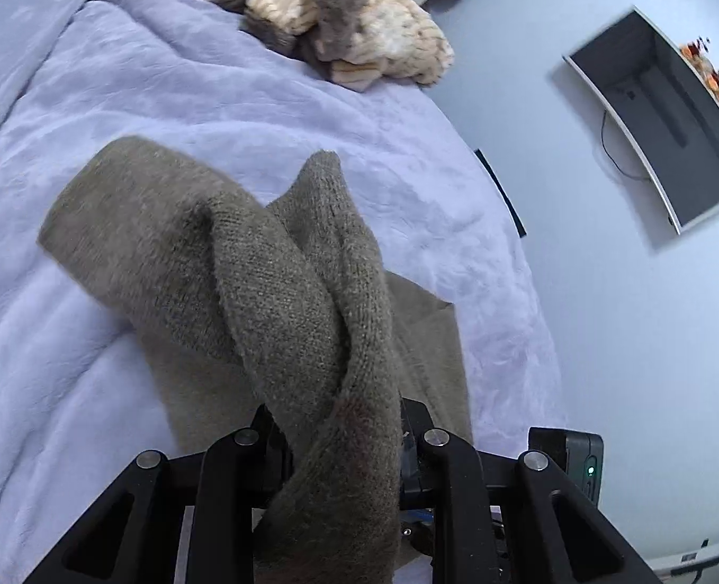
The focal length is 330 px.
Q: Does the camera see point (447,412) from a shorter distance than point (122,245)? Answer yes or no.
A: No
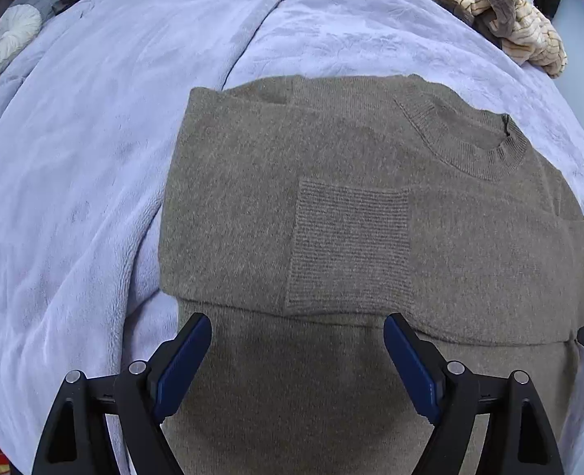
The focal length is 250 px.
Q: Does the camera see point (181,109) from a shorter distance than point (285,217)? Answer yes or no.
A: No
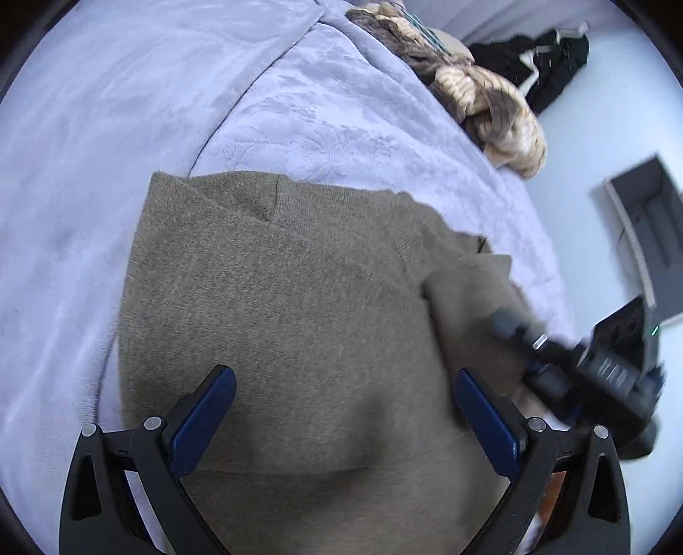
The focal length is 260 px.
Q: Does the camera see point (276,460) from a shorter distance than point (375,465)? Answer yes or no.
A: Yes
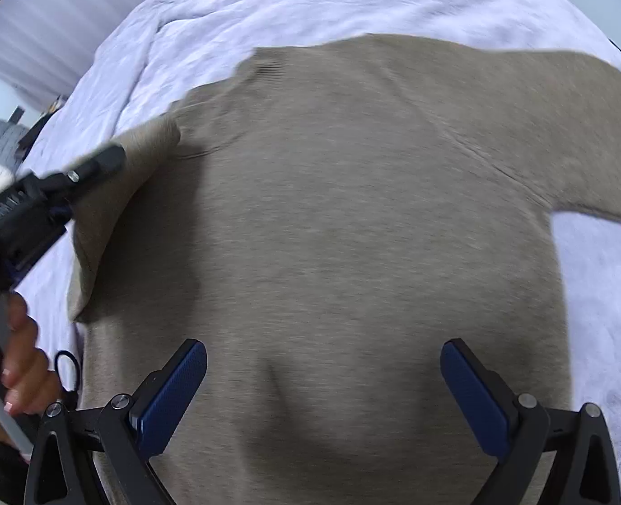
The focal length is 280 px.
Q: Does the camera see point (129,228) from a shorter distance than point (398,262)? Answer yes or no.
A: No
